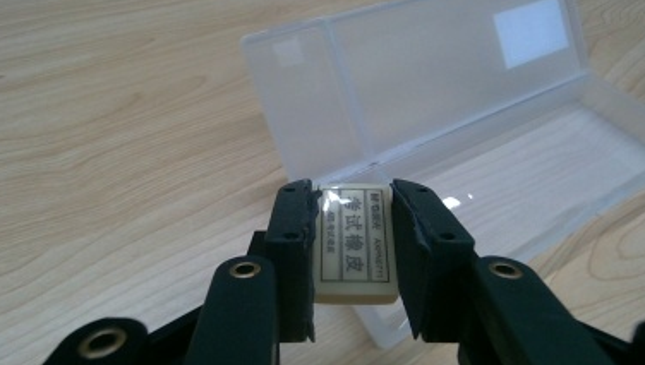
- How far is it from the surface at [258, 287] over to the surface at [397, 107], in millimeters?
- I get 162 mm.
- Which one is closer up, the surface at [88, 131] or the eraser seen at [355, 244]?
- The eraser seen at [355, 244] is closest.
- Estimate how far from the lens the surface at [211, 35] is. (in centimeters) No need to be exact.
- Looks like 28 cm.
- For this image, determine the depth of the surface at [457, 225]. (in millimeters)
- 80 mm from the camera.
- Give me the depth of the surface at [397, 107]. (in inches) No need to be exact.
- Its depth is about 8 in.
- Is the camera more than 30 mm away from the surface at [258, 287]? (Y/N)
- Y
